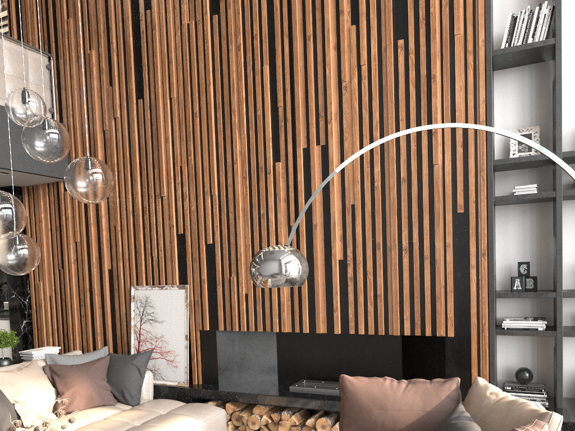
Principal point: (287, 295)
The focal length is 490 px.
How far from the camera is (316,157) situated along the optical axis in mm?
4205

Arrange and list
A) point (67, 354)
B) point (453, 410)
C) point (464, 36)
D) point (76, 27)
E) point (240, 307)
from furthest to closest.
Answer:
point (76, 27), point (67, 354), point (240, 307), point (464, 36), point (453, 410)

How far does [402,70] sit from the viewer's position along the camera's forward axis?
3850 mm

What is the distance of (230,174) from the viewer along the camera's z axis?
4.57m

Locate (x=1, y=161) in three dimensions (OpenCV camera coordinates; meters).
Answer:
(-2.75, -1.29, 4.73)

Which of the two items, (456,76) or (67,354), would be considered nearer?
(456,76)

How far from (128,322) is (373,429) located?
3.18 m

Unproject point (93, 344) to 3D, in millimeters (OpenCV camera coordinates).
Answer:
(-2165, 551, 5484)

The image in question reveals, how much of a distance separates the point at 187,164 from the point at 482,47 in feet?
8.93

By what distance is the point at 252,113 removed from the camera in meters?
4.43

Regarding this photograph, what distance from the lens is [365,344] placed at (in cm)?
461

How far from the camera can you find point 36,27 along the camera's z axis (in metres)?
5.50

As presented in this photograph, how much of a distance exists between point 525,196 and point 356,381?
1.96 metres

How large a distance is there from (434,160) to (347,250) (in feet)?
3.22

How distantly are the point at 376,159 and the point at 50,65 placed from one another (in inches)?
150

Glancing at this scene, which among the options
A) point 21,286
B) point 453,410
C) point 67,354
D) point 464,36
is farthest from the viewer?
point 21,286

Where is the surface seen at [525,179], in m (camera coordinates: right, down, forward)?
(1.93, -0.94, 3.98)

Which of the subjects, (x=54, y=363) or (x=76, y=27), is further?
(x=76, y=27)

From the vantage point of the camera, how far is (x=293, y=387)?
4546 mm

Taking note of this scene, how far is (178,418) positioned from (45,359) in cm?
163

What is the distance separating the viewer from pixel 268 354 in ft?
16.4

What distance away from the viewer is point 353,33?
157 inches

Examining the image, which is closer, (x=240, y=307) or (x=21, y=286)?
(x=240, y=307)
